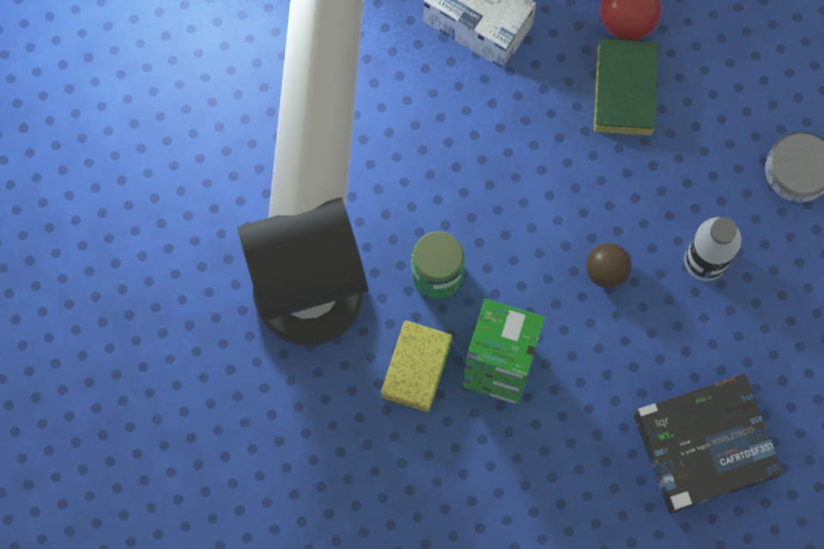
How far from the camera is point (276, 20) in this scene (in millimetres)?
2553

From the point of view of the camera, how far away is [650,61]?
98.57 inches

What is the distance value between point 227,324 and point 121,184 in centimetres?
22.9

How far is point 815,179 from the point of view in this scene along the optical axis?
2.465 meters

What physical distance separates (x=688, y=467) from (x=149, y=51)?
33.96 inches

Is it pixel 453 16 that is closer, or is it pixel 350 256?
pixel 350 256

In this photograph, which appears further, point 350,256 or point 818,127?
point 818,127

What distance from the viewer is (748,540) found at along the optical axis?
2398mm

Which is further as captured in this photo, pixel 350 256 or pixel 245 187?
pixel 245 187

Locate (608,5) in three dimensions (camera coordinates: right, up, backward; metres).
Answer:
(0.248, 0.339, -2.492)

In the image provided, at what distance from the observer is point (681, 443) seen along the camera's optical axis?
7.788 feet

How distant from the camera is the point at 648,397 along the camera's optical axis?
2.438 m

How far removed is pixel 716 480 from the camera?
7.754 ft

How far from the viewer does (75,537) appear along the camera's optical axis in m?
2.402

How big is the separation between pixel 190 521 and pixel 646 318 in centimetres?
61.4

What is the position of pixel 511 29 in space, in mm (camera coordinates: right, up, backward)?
(125, 305, -2467)

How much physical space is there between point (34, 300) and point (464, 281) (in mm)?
537

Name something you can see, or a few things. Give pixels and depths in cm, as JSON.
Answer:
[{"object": "box", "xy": [502, 351], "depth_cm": 225.4}, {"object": "sponge", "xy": [416, 366], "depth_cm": 240.8}]
